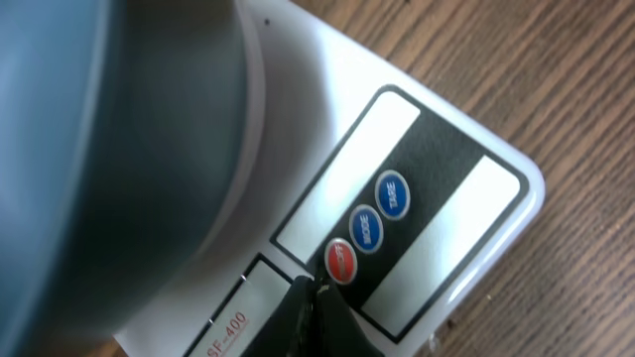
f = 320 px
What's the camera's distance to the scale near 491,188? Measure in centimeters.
10.0 centimeters

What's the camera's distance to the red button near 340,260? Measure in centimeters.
11.0 centimeters

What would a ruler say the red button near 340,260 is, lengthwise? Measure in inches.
0.6 inches

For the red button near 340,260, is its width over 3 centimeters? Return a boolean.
False

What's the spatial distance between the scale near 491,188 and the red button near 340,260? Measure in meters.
0.053 meters

